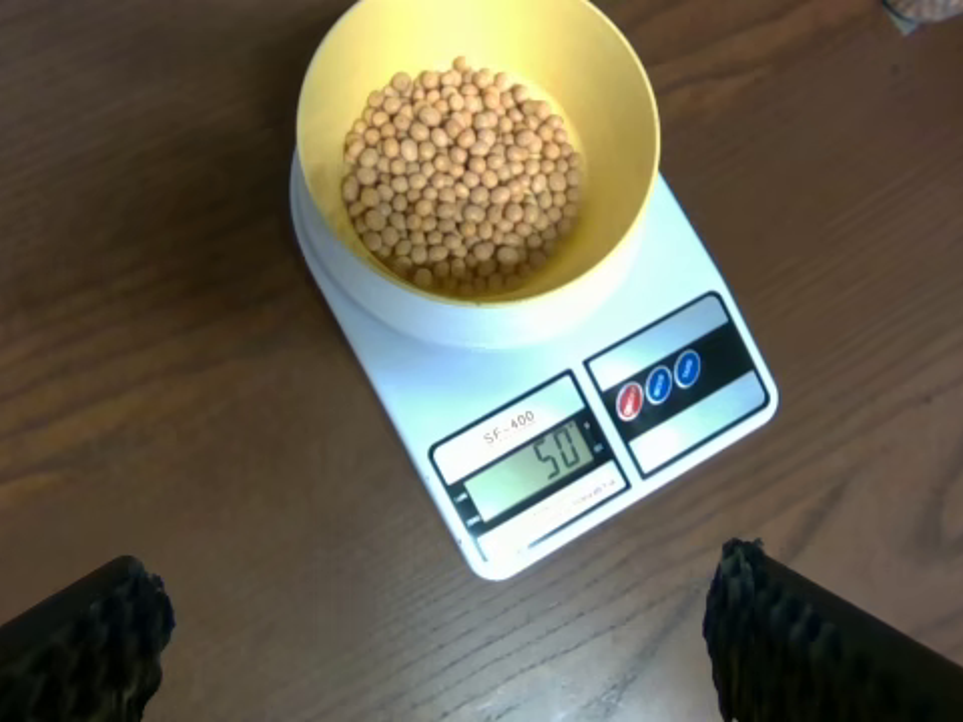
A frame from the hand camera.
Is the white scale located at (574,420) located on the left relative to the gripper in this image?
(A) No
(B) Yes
(A) No
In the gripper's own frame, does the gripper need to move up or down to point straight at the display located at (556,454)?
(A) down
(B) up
(A) down
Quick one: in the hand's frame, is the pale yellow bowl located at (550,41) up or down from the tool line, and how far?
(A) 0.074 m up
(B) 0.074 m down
(A) 0.074 m up
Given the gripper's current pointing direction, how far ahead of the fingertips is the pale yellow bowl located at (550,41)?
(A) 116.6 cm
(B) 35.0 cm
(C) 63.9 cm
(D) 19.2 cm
(D) 19.2 cm
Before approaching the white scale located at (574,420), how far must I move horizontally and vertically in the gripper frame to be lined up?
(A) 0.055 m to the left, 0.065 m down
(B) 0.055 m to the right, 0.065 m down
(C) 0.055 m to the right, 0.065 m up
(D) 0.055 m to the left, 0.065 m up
(B) 0.055 m to the right, 0.065 m down
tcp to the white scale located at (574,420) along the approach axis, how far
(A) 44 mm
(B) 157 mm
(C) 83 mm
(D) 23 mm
(B) 157 mm
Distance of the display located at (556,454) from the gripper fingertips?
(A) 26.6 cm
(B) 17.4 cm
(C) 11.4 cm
(B) 17.4 cm
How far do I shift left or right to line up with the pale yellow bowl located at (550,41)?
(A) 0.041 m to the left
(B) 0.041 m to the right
(B) 0.041 m to the right
